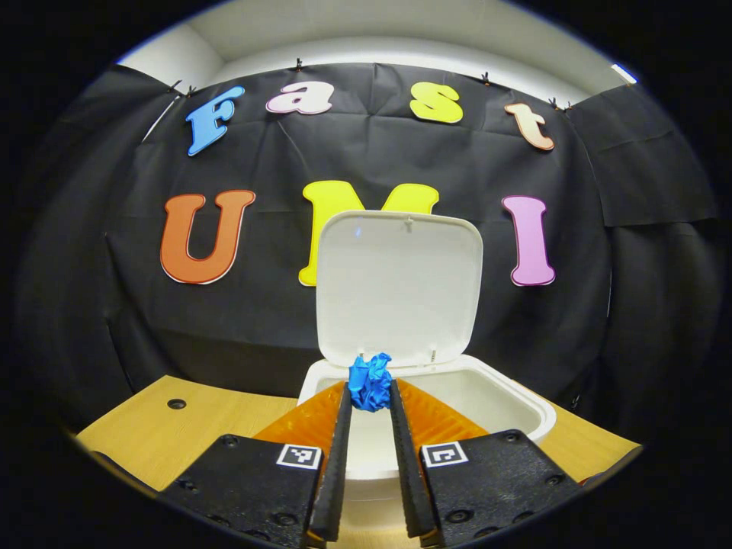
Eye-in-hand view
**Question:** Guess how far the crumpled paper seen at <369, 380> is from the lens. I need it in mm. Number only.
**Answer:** 129

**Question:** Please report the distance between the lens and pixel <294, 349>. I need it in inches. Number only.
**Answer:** 17.9

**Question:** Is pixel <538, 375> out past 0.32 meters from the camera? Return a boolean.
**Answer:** true

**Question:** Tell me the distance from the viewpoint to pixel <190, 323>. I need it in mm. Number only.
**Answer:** 410

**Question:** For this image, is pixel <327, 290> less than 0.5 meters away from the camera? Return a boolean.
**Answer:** true

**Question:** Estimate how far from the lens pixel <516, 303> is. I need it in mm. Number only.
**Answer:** 511

